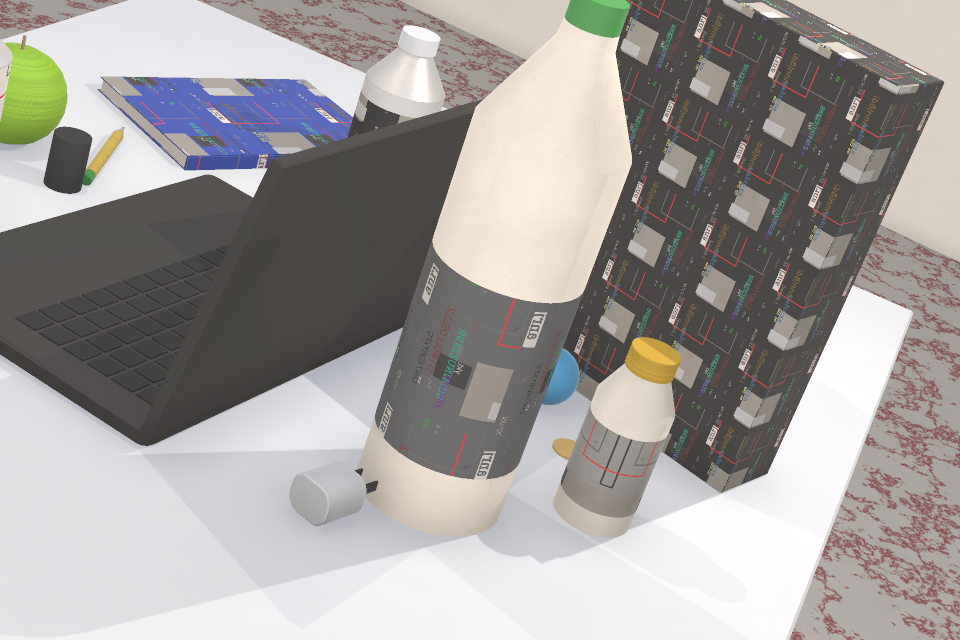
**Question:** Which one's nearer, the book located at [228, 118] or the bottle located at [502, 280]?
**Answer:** bottle

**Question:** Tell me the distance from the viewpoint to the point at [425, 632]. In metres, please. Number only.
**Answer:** 0.896

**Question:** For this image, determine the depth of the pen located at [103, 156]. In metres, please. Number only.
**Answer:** 1.263

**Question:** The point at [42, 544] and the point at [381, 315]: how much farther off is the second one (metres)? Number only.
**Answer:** 0.270

